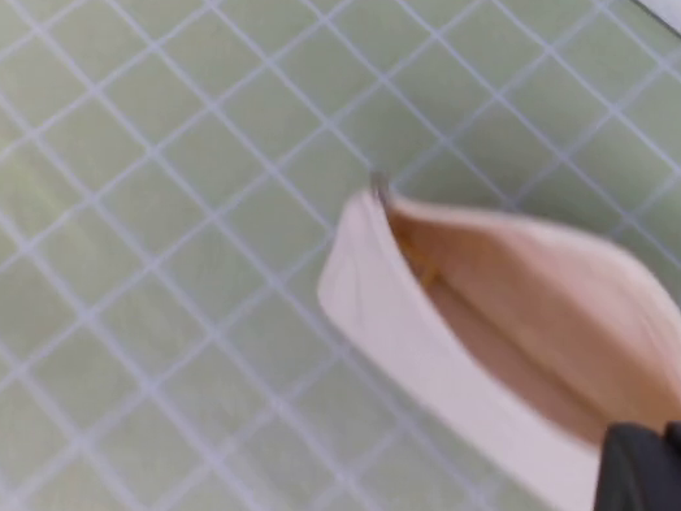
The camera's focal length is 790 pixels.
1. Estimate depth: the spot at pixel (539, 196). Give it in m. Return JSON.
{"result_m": 0.428}
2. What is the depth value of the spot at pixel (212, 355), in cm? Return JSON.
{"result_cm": 39.7}
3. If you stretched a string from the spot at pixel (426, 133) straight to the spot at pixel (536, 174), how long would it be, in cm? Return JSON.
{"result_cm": 6.4}
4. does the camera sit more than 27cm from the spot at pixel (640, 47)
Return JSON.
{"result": true}
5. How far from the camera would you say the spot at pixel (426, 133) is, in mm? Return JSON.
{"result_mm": 437}
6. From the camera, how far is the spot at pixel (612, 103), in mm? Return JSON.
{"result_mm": 446}
